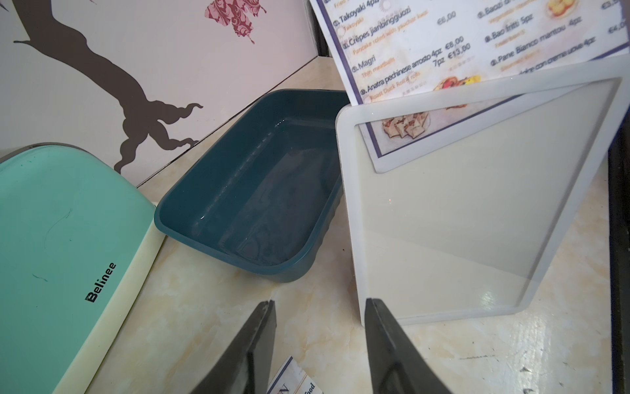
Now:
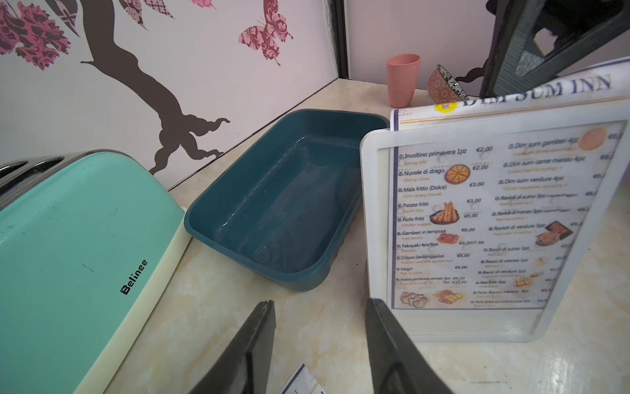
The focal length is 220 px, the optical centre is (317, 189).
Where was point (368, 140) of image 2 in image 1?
[344, 113]
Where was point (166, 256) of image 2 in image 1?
[138, 257]
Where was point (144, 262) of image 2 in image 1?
[111, 265]
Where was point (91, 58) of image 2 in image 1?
[26, 37]
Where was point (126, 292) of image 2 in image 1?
[93, 299]
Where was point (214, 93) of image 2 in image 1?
[182, 75]
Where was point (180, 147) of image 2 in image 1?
[149, 137]
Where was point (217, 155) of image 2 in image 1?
[191, 144]
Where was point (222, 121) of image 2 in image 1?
[194, 107]
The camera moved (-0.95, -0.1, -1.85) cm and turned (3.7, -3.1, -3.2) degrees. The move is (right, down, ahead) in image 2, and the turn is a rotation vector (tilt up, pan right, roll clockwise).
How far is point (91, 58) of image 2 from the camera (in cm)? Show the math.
Same point in image 1: (26, 37)
Lens distortion: small, but non-square pixels can throw off triangulation
Depth ~ 38.9 cm
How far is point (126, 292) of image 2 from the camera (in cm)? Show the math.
Same point in image 1: (93, 299)
Lens distortion: small, but non-square pixels can throw off triangulation
Depth ~ 28.0 cm
